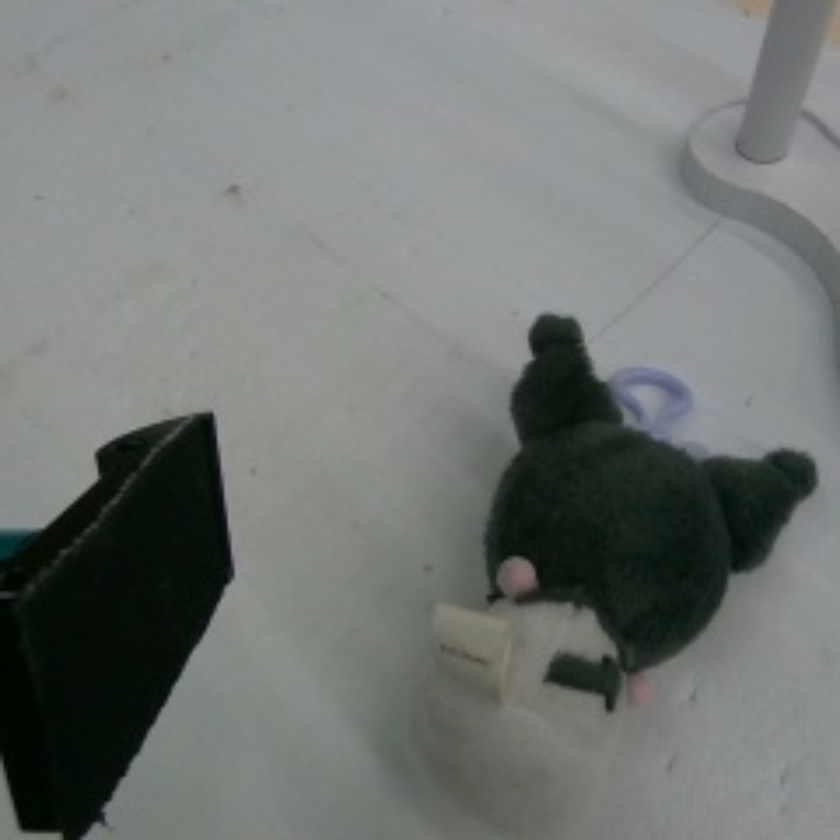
**Question:** If a divider is placed between the dark grey plush toy and the sewn tag at <474, 635>, on which side of it in the image does the dark grey plush toy end up, left or right?
(1) right (2) left
**Answer:** 1

**Question:** If the two objects switched spots, which would shift left in the camera's view, the sewn tag at <474, 635> or the dark grey plush toy?
(1) the sewn tag (2) the dark grey plush toy
**Answer:** 2

